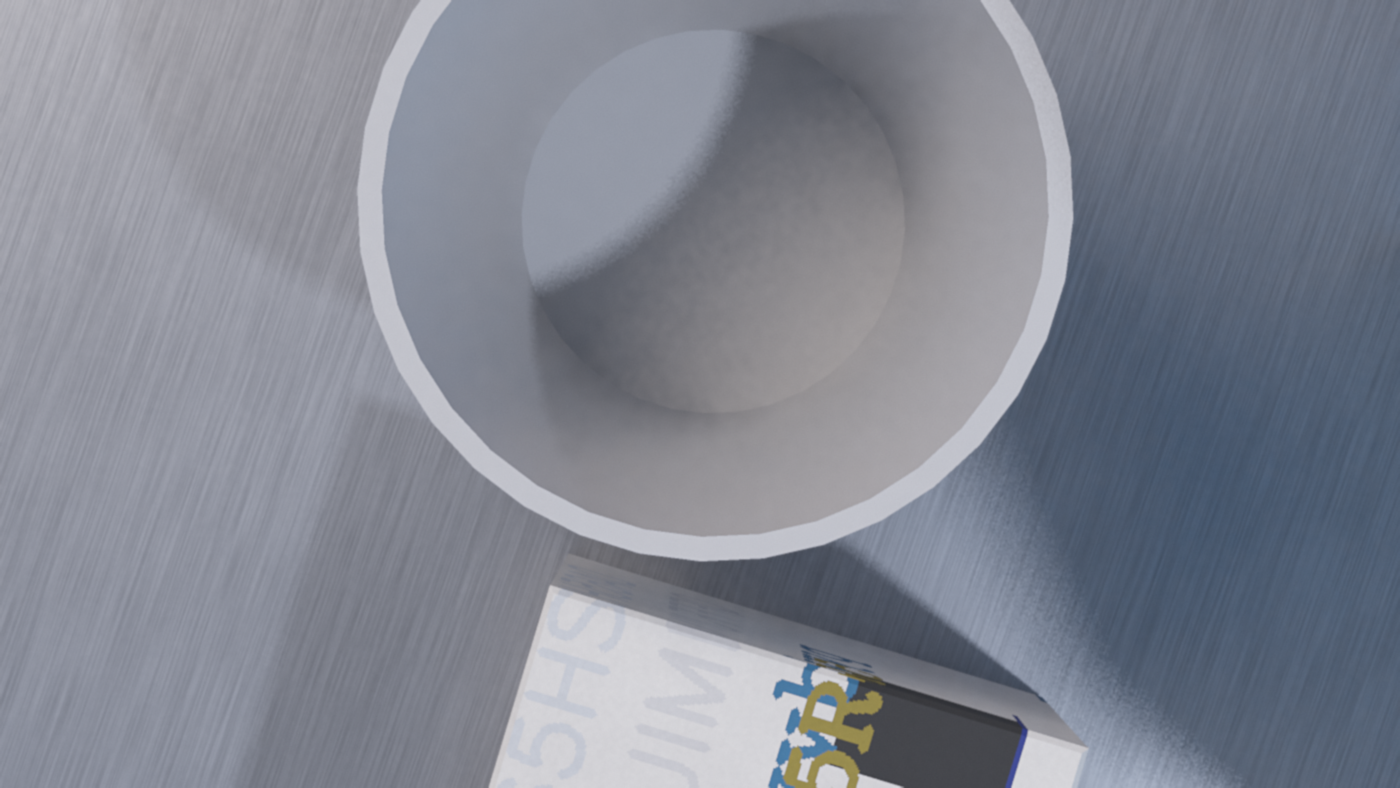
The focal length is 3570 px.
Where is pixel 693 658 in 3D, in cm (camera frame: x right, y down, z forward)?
(-0.1, 3.4, 46.3)

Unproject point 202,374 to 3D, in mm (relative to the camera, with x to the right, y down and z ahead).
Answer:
(-74, -3, 527)

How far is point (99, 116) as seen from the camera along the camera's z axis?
0.526 metres

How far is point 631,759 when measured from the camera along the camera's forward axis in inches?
18.22

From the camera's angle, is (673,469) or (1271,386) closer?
(673,469)

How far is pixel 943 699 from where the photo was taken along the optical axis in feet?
1.545

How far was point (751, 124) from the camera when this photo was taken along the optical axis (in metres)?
0.522

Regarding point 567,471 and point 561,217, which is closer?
point 567,471

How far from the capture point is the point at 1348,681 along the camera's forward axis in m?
0.528

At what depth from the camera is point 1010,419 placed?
0.527 metres

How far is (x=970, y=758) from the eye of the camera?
1.518 feet

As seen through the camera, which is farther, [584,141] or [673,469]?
[584,141]

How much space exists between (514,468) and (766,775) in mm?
55

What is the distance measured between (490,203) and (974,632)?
9.7cm

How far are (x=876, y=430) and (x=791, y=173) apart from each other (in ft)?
0.203

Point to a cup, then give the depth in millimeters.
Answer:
(715, 253), 523 millimeters

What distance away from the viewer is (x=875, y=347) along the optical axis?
51.3 cm

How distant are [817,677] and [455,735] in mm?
84
